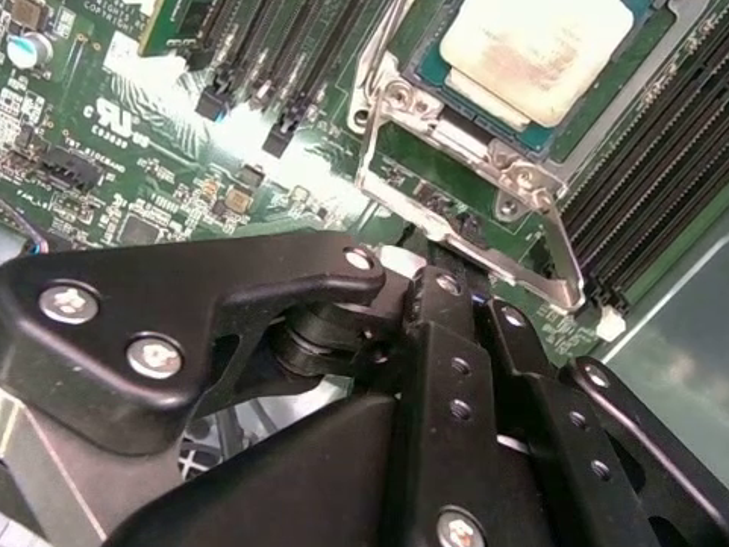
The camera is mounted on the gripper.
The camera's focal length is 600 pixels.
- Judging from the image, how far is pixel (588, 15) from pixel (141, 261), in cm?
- around 13.7 cm
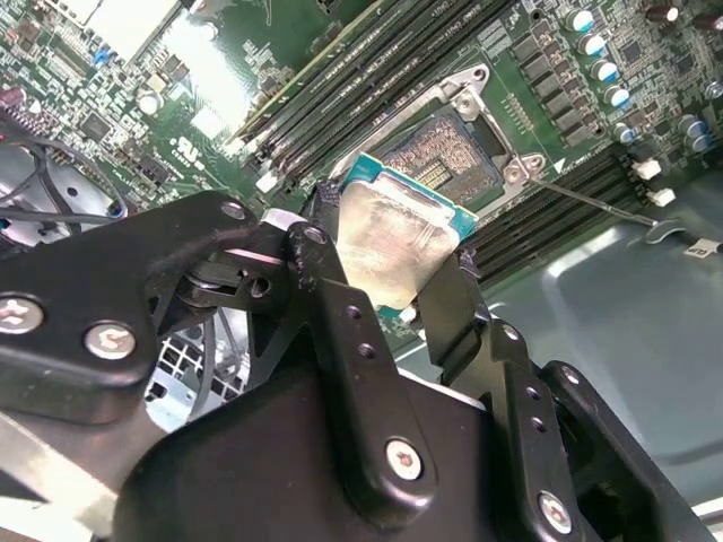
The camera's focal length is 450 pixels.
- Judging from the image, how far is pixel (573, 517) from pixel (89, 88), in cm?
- around 25.0 cm
